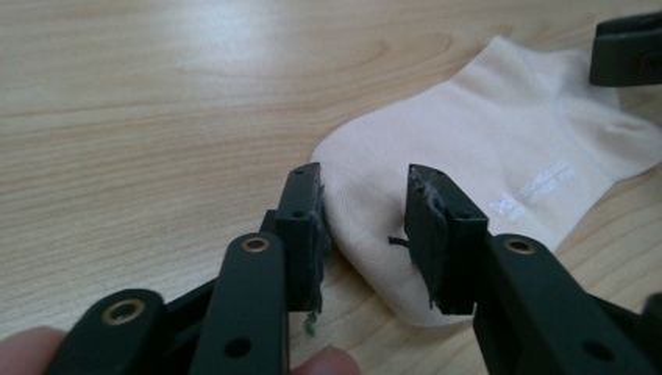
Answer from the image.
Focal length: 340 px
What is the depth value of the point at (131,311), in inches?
2.2 inches.

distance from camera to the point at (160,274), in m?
0.095 metres.

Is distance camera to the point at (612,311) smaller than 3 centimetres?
No.

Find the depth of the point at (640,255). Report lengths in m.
0.138 metres.

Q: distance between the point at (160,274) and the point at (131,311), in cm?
4.2 centimetres.

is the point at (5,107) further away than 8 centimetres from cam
Yes.

